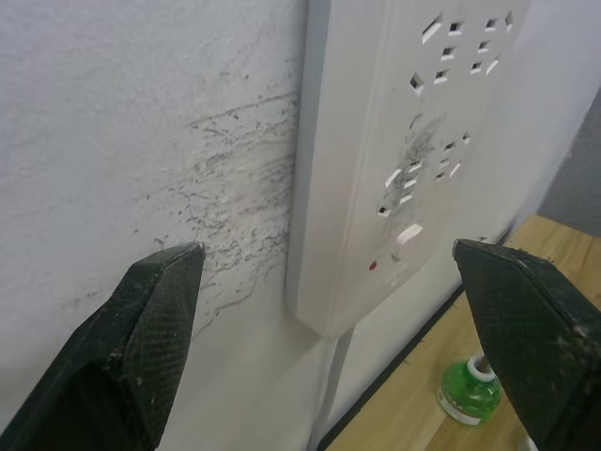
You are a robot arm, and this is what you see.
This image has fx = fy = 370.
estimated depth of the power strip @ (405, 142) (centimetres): 11.0
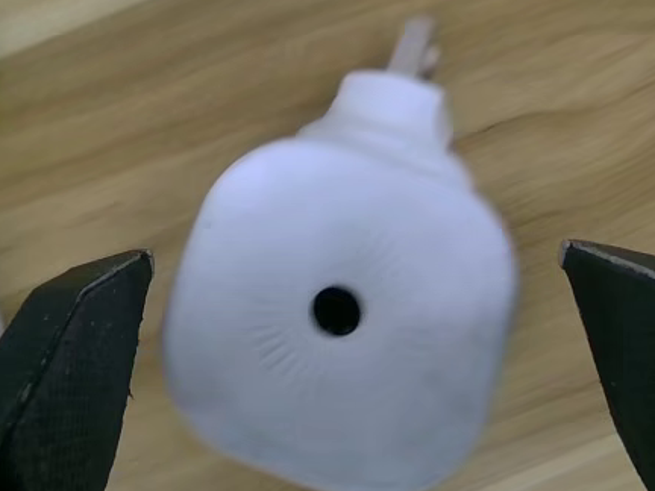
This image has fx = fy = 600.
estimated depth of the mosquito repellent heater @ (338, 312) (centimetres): 10.0
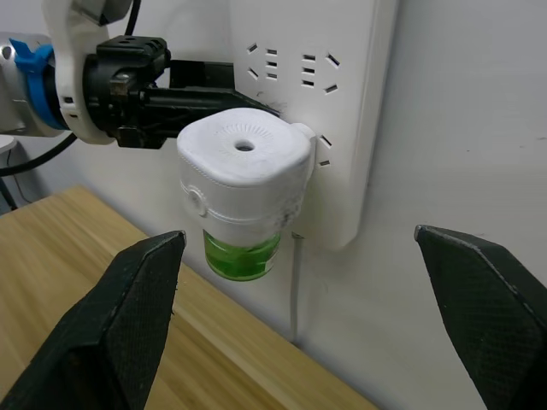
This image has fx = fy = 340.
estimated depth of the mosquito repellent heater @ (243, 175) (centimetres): 11.9
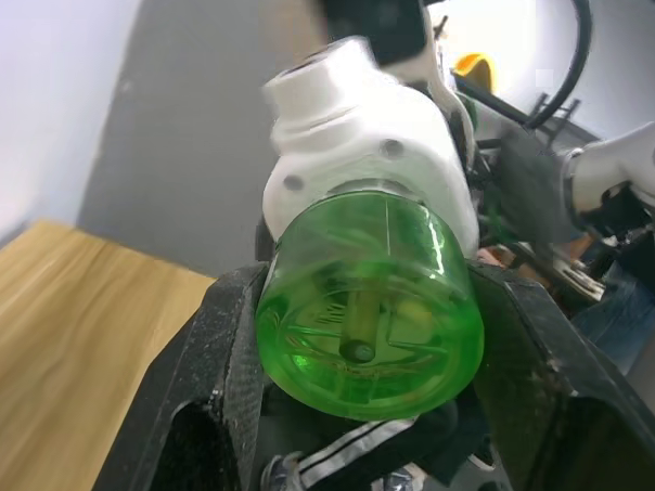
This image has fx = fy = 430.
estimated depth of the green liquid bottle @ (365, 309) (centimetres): 8.0
